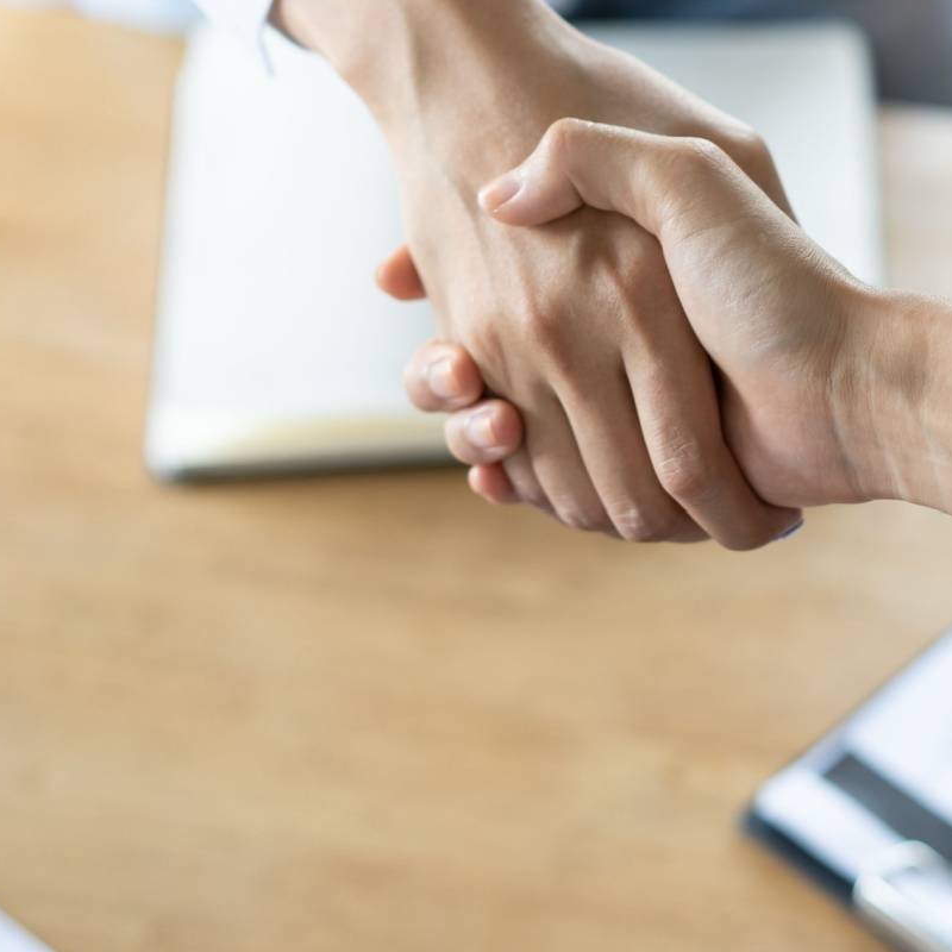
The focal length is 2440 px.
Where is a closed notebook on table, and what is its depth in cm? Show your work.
Location: (339, 214)
Edges: (156, 329), (870, 76)
Apparent size = √((870 - 156)² + (329 - 76)²) = 757 px
Real size ≈ 28.4 cm
Depth = focal length · real size / apparent size = 2440 · 28.4 / 757 = 91.5 cm
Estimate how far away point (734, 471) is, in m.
0.691
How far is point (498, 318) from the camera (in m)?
0.700
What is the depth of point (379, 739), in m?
0.770
